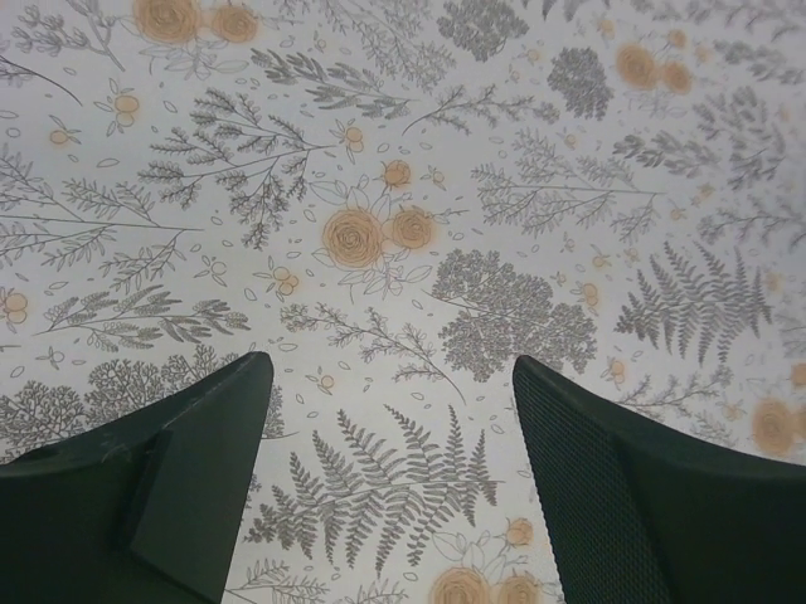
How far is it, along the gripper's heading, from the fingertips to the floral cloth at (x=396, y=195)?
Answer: about 187 millimetres
